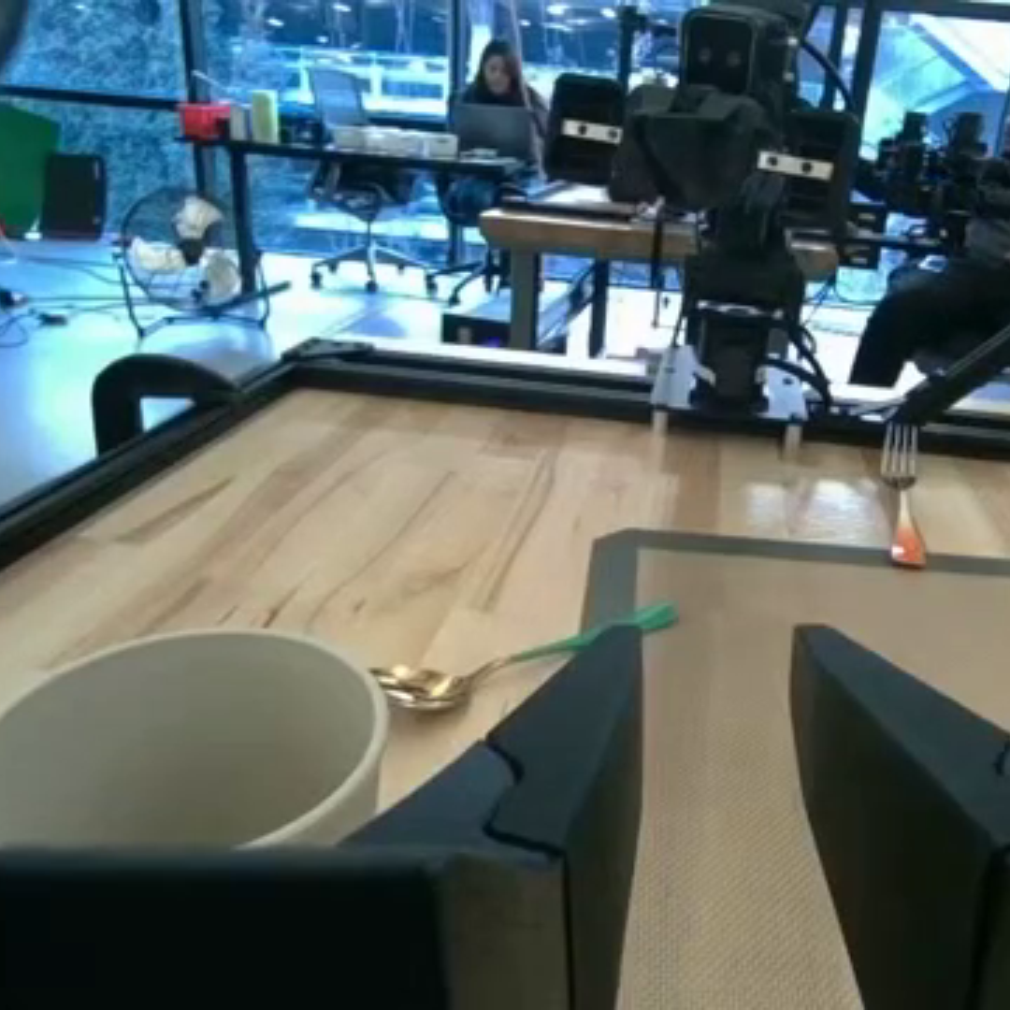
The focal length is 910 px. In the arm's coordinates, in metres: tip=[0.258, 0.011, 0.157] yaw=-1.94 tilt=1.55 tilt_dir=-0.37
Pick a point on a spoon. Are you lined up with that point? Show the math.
Spoon: at (419, 688)
Where the gripper would land if lowered vertically: below the image
Gap right in the image ≈ -0.101 m
Gap up in the image ≈ 0.242 m
Image right, in the arm's axes = (cos(yaw), sin(yaw)) = (cos(-1.94), sin(-1.94)) = (-0.361, -0.933)
Image up, in the arm's axes = (-sin(yaw), cos(yaw)) = (0.933, -0.361)
Move = gap right × image right + gap up × image up = -0.101 × (-0.361, -0.933) + 0.242 × (0.933, -0.361) = (0.262, 0.007) m
Goal = tip + move = (0.258, 0.011) + (0.262, 0.007) = (0.520, 0.018) m
Distance to move = √(0.262² + 0.007²) = 0.262 m
Lined up (within 0.02 m)? 0.262 ≥ 0.02, so no
